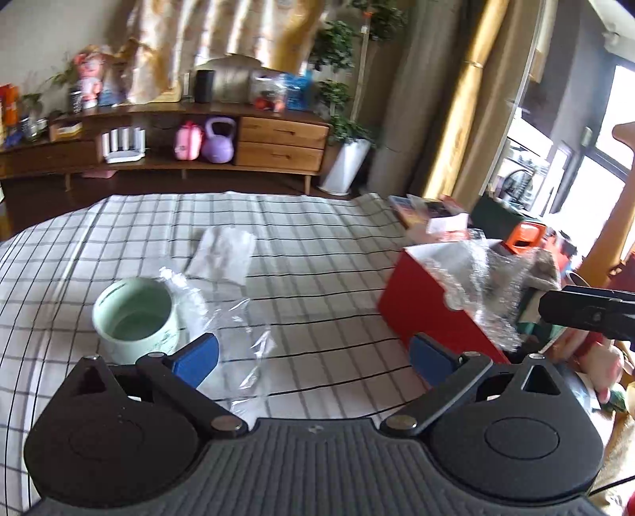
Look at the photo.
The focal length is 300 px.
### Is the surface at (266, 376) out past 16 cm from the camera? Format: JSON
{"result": true}

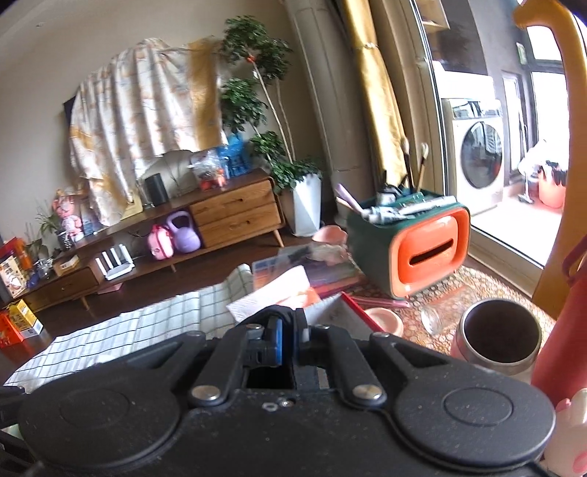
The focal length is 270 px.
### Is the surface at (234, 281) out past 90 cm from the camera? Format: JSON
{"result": false}

